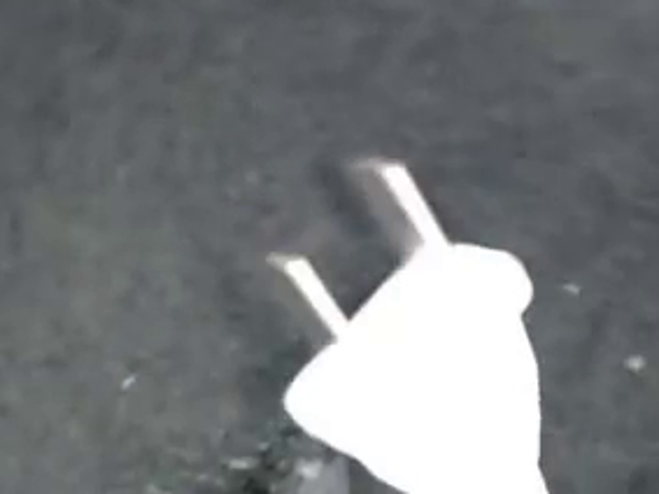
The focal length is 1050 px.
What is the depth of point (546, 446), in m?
0.117
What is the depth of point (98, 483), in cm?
11.8
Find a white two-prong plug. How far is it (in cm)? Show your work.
Position in the image: (429, 392)
Opposite edges: (370, 473), (529, 277)
Size in the image = √((529 - 370)² + (473 - 277)²) = 252 px
Actual size ≈ 2.6 cm
Distance = focal length · actual size / size in the image = 1050 · 2.6 / 252 = 10.8 cm
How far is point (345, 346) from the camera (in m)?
0.108
